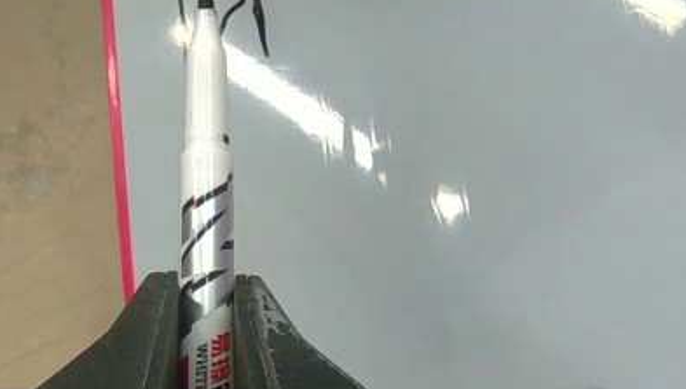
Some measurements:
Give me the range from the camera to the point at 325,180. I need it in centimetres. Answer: Approximately 34.9 centimeters.
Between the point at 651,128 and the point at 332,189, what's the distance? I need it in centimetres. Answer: Roughly 13.6 centimeters.
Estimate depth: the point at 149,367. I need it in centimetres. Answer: The camera is 9.2 centimeters from the point at 149,367.
